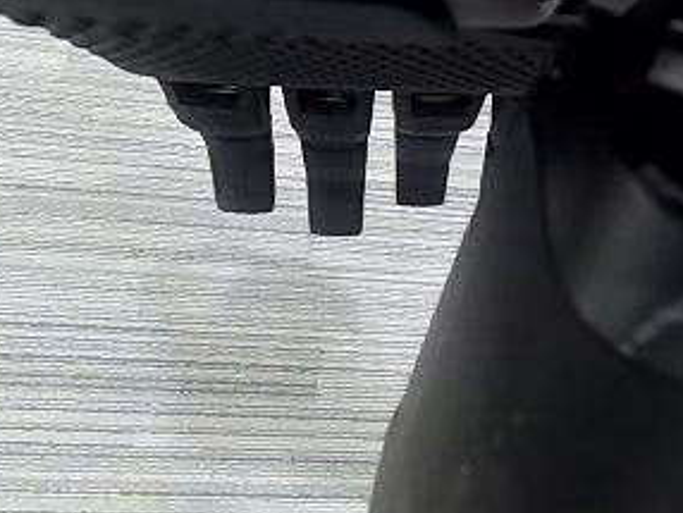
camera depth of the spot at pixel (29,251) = 53.7 centimetres
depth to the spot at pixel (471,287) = 7.9 centimetres
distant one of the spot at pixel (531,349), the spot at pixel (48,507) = The spot at pixel (48,507)
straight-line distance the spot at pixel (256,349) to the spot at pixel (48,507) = 15.8 centimetres
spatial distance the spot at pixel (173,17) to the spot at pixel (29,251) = 50.9 centimetres
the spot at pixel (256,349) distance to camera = 52.5 centimetres
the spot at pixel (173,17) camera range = 6.9 centimetres
